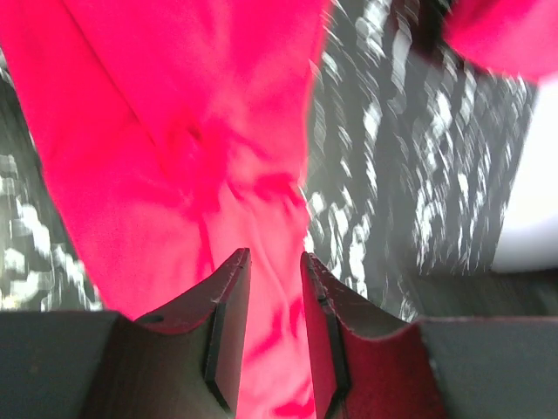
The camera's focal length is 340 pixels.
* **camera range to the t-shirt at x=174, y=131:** 22.6 centimetres
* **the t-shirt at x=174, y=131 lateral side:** Left
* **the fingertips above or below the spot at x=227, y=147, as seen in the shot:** Below
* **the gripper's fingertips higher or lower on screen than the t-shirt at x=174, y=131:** Lower
